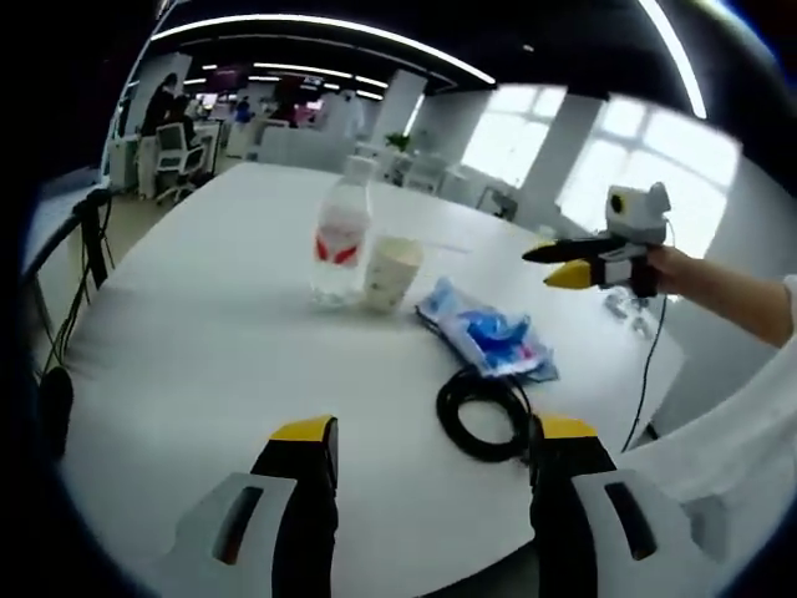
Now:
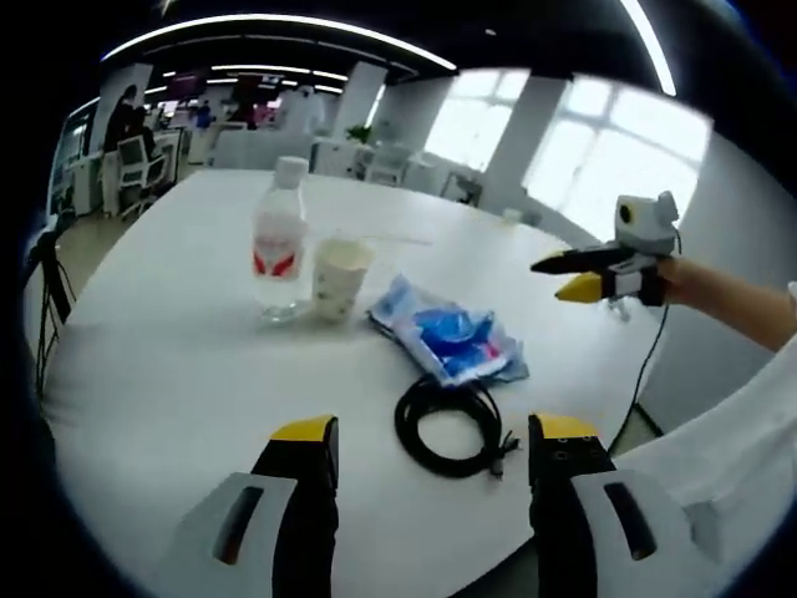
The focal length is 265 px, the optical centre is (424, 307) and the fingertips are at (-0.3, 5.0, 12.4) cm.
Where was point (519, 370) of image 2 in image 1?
[550, 372]
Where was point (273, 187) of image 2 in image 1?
[340, 182]
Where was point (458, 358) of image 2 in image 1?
[497, 354]
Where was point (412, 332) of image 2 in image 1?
[459, 325]
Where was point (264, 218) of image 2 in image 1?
[331, 210]
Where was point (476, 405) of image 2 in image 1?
[509, 399]
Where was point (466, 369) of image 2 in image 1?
[503, 364]
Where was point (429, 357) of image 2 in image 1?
[473, 349]
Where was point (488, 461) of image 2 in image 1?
[517, 450]
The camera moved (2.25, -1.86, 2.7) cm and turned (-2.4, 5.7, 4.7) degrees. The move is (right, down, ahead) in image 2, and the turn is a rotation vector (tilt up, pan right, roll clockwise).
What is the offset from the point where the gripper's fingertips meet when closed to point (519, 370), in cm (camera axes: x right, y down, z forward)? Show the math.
Same point in image 1: (550, 372)
Lens distortion: too large to triangulate
Estimated depth: about 31.5 cm
Right of the camera: about 12.2 cm
Down from the camera: about 8.1 cm
Offset = (right, down, depth) - fingertips = (12.2, 8.1, 31.5) - (-0.3, 5.0, 12.4) = (12.5, 3.1, 19.1) cm
Would closing now pinch that exact spot? no
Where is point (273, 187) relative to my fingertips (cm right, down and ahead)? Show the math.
Same point in image 1: (340, 182)
Lens distortion: too large to triangulate
Estimated depth: about 19.7 cm
Right of the camera: about -13.9 cm
Down from the camera: about -11.0 cm
Offset = (right, down, depth) - fingertips = (-13.9, -11.0, 19.7) - (-0.3, 5.0, 12.4) = (-13.6, -16.0, 7.3) cm
Would closing now pinch that exact spot? no
